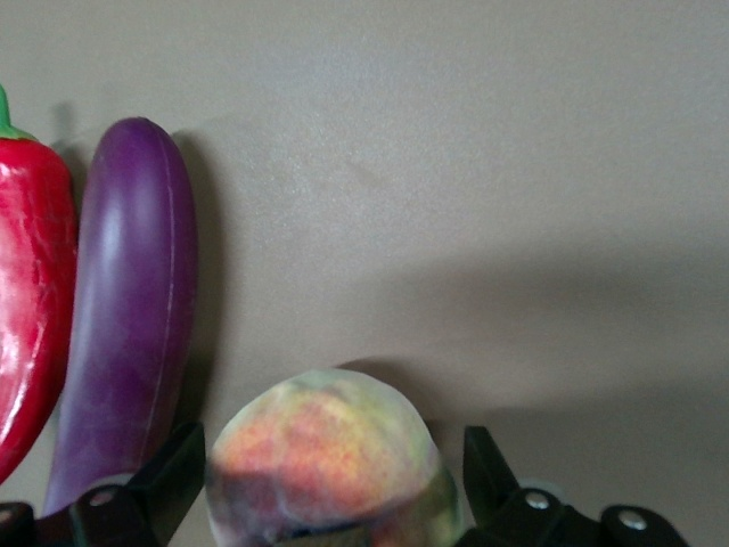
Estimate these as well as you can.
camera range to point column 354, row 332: 17.0 cm
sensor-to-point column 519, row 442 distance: 16.1 cm
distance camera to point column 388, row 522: 11.2 cm
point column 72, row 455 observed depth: 15.6 cm
